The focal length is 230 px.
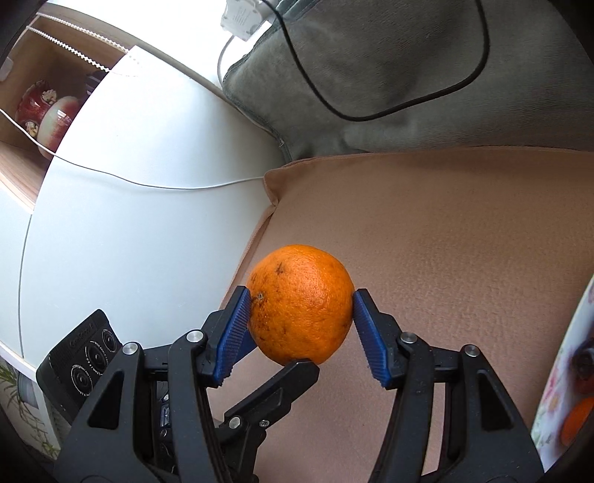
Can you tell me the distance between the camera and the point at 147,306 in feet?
0.96

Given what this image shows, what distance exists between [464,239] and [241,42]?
36.6cm

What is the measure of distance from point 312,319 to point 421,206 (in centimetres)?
15.3

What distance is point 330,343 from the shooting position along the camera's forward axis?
0.10 metres

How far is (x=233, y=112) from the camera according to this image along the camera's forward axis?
326 mm

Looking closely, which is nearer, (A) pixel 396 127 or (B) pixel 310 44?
(B) pixel 310 44

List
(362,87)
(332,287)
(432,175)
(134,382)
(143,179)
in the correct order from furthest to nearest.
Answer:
1. (143,179)
2. (432,175)
3. (362,87)
4. (332,287)
5. (134,382)

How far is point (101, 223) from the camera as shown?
23.7 cm

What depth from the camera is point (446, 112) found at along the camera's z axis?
13.5 cm

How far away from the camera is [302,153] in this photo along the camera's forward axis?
33.5cm

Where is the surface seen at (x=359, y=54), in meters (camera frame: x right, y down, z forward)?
(0.047, -0.140, 0.132)

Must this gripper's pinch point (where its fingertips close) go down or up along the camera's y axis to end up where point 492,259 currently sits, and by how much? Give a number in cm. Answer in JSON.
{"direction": "up", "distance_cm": 1.8}

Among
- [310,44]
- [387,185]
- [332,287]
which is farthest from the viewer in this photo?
[387,185]

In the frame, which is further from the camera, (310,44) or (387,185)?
(387,185)

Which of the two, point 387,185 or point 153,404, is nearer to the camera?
point 153,404

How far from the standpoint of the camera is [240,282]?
367 mm

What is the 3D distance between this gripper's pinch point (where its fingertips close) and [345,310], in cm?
3.0

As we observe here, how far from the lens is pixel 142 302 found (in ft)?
0.94

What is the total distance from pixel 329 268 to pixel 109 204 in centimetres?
31.7

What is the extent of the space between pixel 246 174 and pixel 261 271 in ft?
0.89

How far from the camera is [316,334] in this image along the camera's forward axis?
10.1cm

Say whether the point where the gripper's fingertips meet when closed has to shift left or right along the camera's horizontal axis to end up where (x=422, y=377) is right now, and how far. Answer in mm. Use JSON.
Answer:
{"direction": "right", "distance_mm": 36}

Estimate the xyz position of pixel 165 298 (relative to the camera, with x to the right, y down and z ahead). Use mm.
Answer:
(-211, 100, 308)

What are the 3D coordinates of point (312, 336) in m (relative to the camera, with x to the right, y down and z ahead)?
(0.007, 0.048, 0.101)

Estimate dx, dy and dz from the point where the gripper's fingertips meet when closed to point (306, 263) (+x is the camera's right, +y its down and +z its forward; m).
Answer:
(0.003, -0.022, -0.013)

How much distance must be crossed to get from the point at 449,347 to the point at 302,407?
0.15 metres

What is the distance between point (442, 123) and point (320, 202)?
18.7 centimetres
